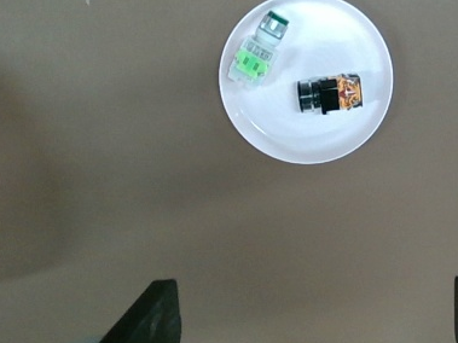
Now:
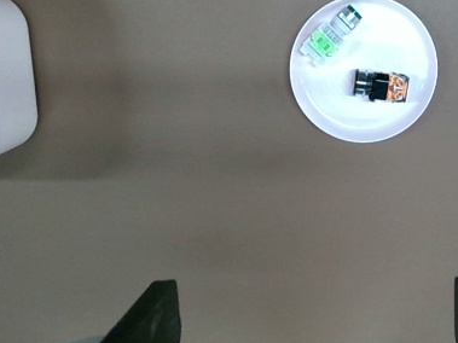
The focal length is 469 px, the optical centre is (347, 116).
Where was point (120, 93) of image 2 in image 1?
[45, 171]
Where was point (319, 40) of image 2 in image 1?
[245, 60]
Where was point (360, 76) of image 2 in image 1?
[303, 89]
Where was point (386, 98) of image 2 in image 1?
[339, 107]
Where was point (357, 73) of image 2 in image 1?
[299, 86]
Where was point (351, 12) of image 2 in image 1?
[273, 20]
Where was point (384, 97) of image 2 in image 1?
[337, 106]
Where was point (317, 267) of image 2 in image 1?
[314, 304]
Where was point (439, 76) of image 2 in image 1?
[394, 66]
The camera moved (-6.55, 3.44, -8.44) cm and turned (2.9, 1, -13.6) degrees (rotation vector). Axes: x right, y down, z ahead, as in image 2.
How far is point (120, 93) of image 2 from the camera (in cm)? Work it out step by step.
Same point in image 1: (45, 171)
Lens distortion: small
With the camera's turn undone = (45, 171) rotated by (-2.9, -1, 13.6) degrees = (25, 121)
Disparity in x = 25 − 120 = -95 px
Pixels from centre = 25 − 347 = -322 px
Depth = (focal length × move right − pixels from centre × move ahead) ÷ disparity = (469 × (-6.55) − (-322) × (-8.44)) ÷ (-95) = (-3071.95 − 2717.68) ÷ (-95) = -5789.63 ÷ (-95) = 60.9 cm
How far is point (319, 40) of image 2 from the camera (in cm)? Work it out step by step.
Same point in image 1: (245, 60)
Lens distortion: small
With the camera's turn undone = (245, 60) rotated by (-2.9, -1, 13.6) degrees = (250, 60)
Disparity in x = 250 − 319 = -69 px
Pixels from centre = 250 − 347 = -97 px
Depth = (focal length × move right − pixels from centre × move ahead) ÷ disparity = (469 × (-6.55) − (-97) × (-8.44)) ÷ (-69) = (-3071.95 − 818.68) ÷ (-69) = -3890.63 ÷ (-69) = 56.4 cm
